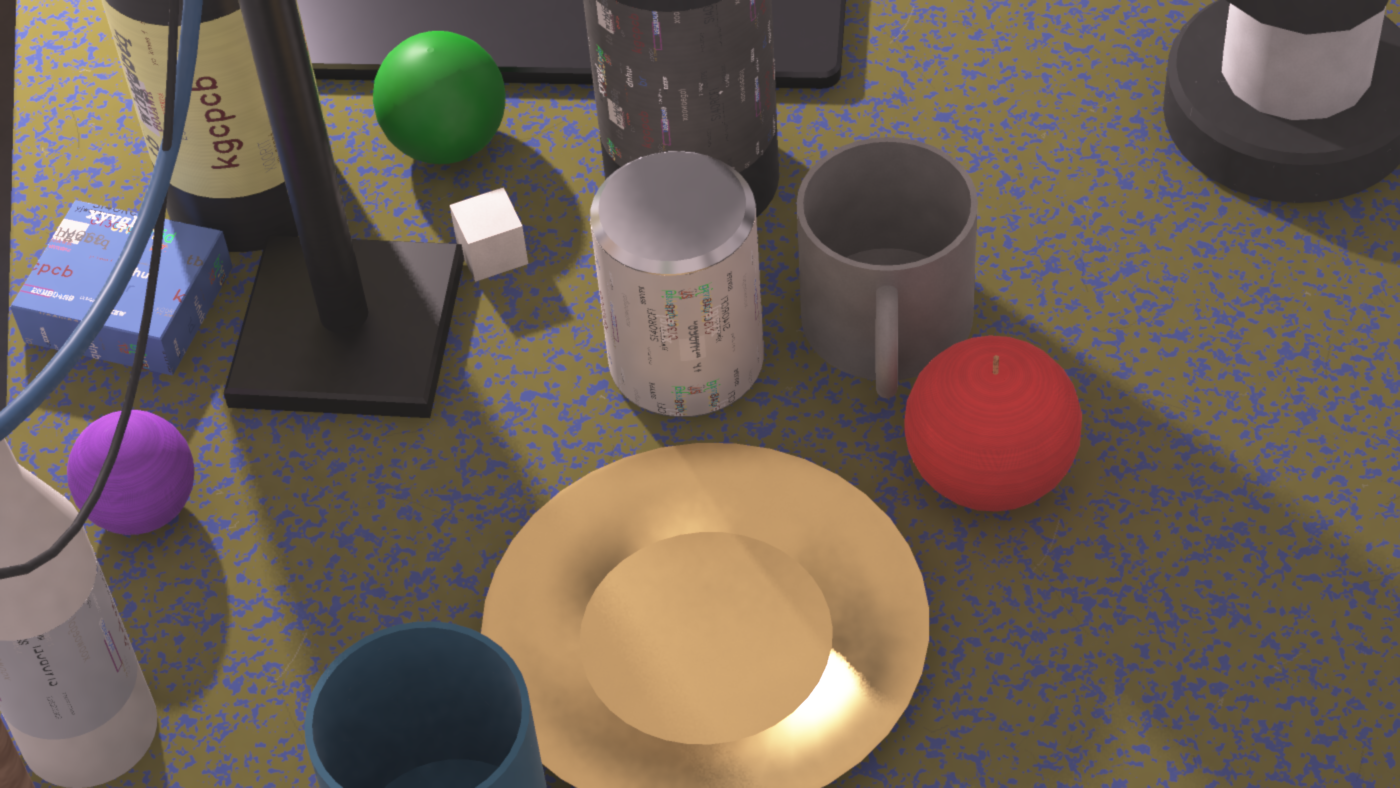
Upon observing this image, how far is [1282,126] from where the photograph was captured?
130.5 centimetres

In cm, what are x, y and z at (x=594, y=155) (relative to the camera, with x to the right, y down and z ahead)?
(-5.4, -12.2, 136.7)

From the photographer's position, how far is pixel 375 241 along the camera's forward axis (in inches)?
51.87

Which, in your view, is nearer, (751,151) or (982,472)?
(982,472)

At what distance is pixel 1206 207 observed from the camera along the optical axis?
1.322 metres

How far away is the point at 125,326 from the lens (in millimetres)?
1274

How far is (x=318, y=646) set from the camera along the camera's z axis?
1.189m

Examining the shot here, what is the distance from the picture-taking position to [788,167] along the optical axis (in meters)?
1.354

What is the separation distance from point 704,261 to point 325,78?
32.6cm

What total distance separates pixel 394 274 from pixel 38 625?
1.016 ft

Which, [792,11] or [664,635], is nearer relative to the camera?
[664,635]

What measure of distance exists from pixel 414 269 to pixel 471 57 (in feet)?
0.368

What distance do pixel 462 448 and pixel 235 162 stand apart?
0.180 m

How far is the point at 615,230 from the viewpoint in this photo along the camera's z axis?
1185 millimetres

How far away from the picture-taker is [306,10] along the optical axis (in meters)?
1.428

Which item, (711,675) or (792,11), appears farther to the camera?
(792,11)

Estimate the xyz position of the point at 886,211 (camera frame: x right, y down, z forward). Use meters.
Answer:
(0.090, -0.088, 1.290)
